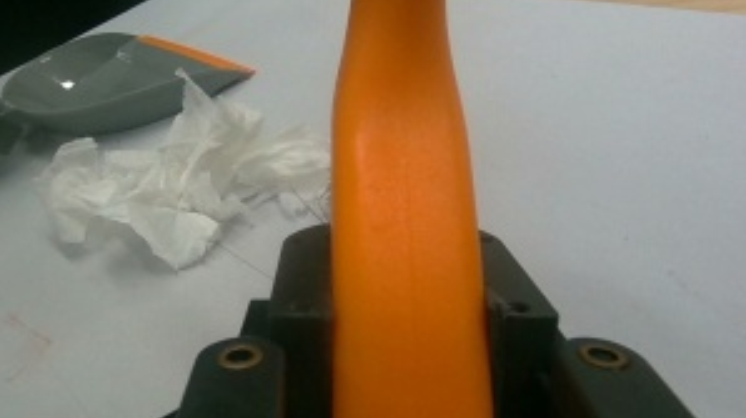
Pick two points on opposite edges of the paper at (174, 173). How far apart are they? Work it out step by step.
Actual size ≈ 12.5 cm
Edge pixels: (58, 236), (264, 126)
Apparent size = √((264 - 58)² + (236 - 126)²) = 234 px
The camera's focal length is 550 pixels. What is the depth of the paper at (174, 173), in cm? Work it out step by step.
Depth = focal length × actual size / apparent size = 550 × 12.5 / 234 = 29.4 cm
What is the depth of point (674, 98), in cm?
28.6
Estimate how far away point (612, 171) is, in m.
0.257
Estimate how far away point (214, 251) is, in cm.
27.3
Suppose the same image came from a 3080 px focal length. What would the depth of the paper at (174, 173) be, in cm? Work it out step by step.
Depth = focal length × actual size / apparent size = 3080 × 12.5 / 234 = 164.5 cm
